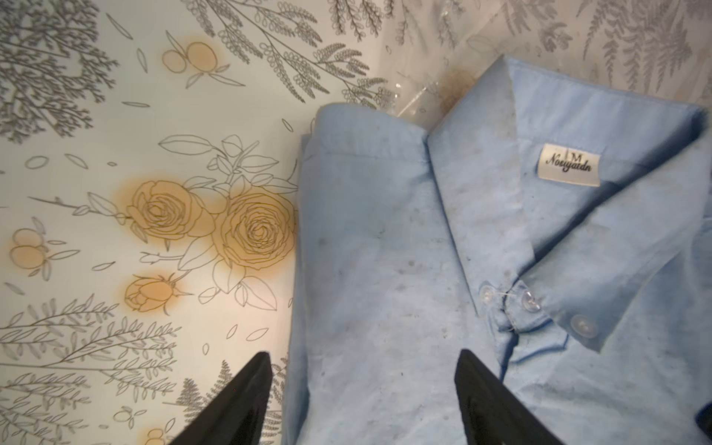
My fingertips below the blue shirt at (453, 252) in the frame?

yes

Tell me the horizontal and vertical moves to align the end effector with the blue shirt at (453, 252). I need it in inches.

right 2.3 in, up 0.1 in

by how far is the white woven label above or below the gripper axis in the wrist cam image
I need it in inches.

up 1.6 in

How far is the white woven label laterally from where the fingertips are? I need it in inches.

right 5.9 in

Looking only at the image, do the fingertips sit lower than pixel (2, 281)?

yes

